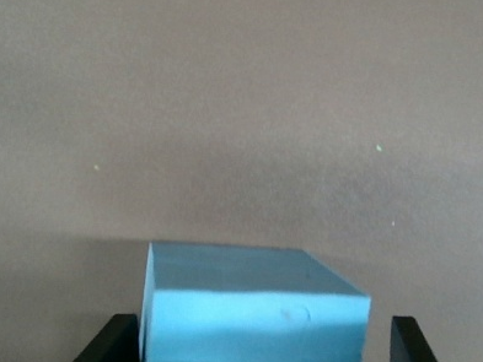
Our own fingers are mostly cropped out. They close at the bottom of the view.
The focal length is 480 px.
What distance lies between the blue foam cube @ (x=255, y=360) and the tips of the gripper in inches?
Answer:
1.5
